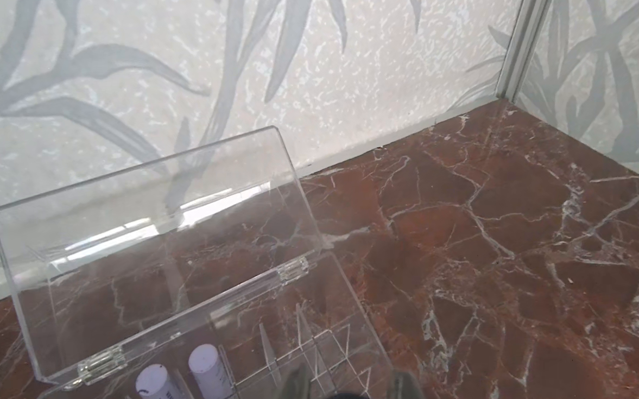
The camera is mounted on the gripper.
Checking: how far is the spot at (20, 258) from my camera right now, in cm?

22.3 cm, roughly.

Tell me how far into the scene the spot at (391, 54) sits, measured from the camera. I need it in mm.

Looks like 503 mm.

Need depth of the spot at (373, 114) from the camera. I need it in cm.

Approximately 54.8 cm.

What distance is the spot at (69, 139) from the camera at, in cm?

The camera is 35.7 cm from the spot at (69, 139).

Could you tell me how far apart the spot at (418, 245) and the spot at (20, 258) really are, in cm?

Somewhere around 32.9 cm.

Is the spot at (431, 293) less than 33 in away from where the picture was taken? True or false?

true

